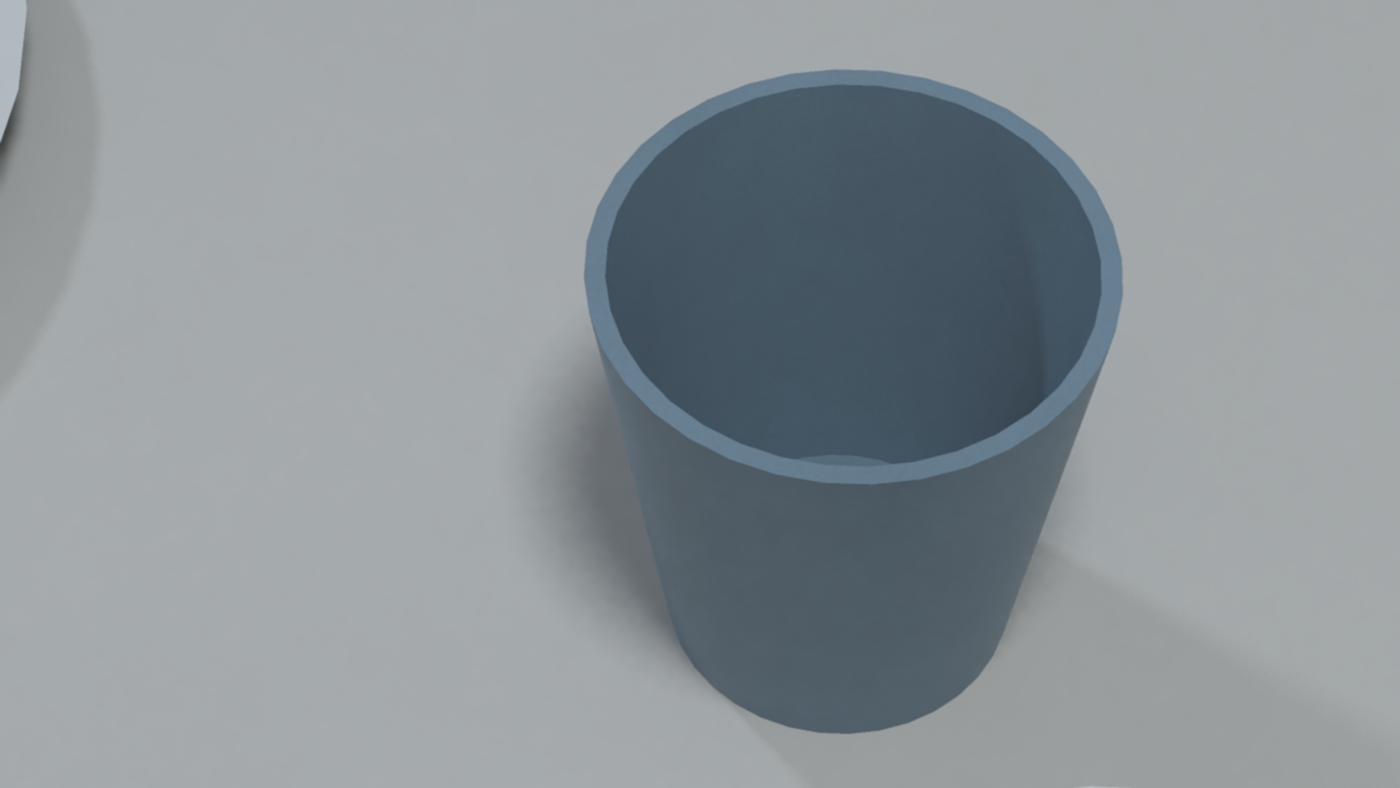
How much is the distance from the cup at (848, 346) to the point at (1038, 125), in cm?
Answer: 8.2 centimetres
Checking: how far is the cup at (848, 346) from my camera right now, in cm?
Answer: 64.0 centimetres
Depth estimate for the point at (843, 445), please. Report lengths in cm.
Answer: 65.4 centimetres
